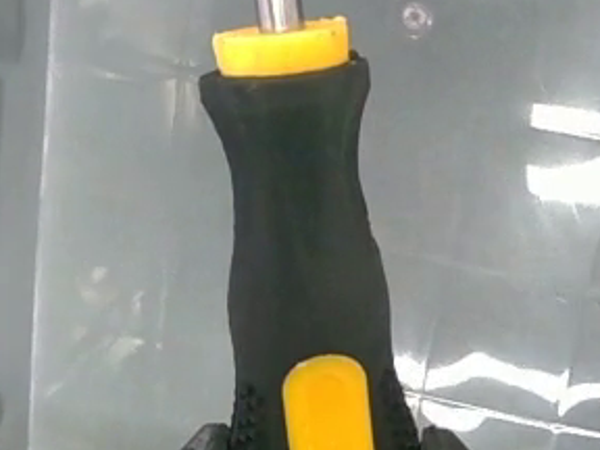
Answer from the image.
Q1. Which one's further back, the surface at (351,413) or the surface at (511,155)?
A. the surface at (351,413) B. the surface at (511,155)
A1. B.

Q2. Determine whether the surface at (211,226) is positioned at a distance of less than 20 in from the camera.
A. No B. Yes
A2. B.

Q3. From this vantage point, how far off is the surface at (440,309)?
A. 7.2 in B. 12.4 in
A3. B.

